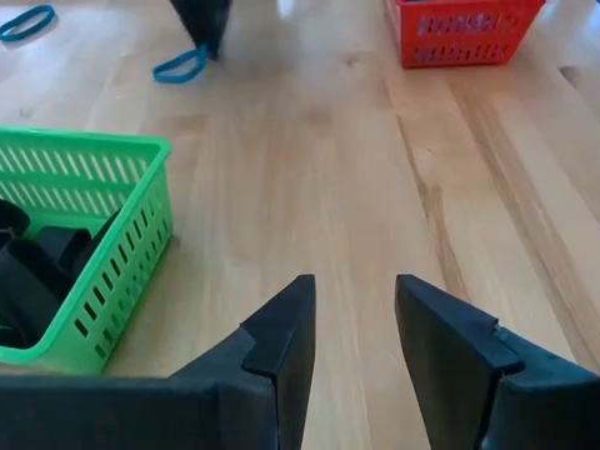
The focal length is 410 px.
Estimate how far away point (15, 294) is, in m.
0.17
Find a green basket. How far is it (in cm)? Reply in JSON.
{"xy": [73, 175], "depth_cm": 21.5}
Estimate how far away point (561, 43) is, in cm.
35.1
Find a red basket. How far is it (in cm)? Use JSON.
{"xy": [450, 31], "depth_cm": 30.5}
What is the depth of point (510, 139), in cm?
27.2
